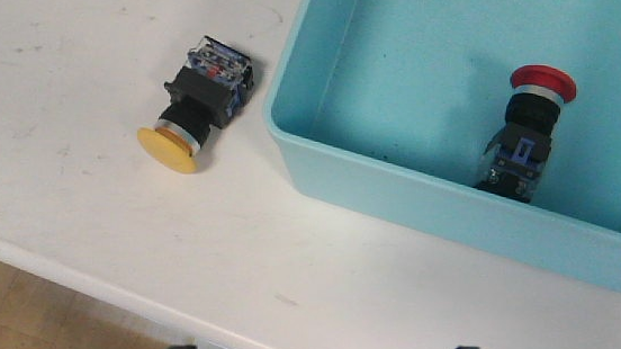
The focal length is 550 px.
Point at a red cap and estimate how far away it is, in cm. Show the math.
Pixel: (547, 77)
Edges: (515, 71), (576, 89)
Size in the image = √((576 − 515)² + (89 − 71)²) = 64 px
True size ≈ 3.6 cm
Distance = focal length × true size ÷ size in the image = 550 × 3.6 ÷ 64 = 30.9 cm
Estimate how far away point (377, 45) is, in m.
0.360
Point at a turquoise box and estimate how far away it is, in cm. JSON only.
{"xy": [389, 96], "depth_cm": 35.3}
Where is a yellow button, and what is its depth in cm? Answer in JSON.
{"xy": [162, 144], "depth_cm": 31.7}
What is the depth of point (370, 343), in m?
0.326
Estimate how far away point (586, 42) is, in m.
0.364
